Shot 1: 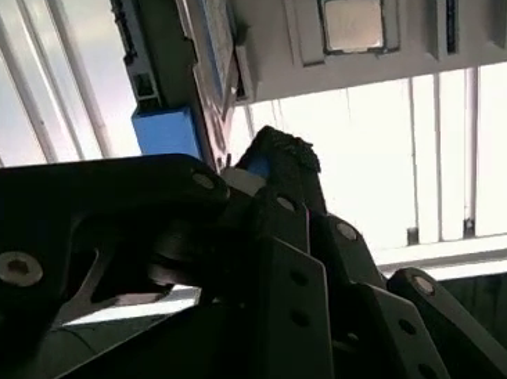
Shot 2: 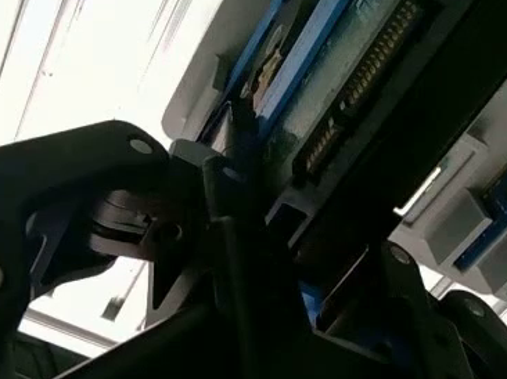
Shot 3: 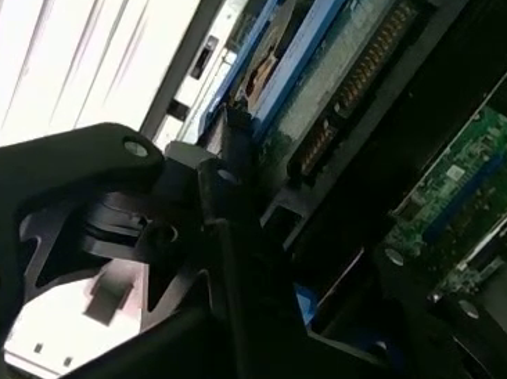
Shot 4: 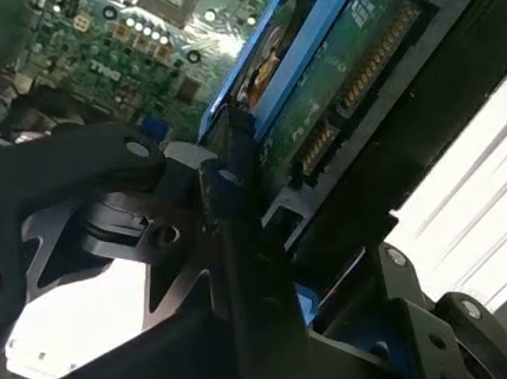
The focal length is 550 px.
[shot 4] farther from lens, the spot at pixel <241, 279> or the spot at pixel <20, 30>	the spot at pixel <20, 30>
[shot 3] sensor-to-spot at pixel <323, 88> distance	124 millimetres
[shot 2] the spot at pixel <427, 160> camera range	109 millimetres
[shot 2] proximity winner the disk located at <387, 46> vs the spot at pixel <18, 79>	the disk located at <387, 46>
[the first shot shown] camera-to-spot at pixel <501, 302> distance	1451 millimetres
